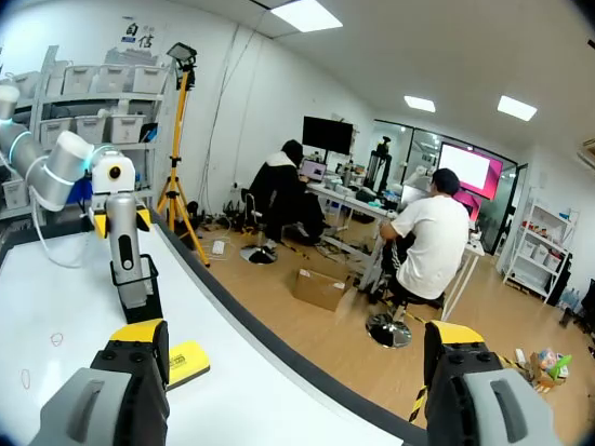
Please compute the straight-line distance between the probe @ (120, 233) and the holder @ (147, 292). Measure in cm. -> 10.3 cm
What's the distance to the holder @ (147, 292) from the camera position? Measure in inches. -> 11.5 in
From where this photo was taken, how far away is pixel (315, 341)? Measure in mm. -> 1305 mm
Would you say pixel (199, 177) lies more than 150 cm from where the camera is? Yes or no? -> yes
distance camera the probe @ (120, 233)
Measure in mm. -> 254 mm
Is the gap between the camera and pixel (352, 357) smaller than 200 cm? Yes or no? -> yes
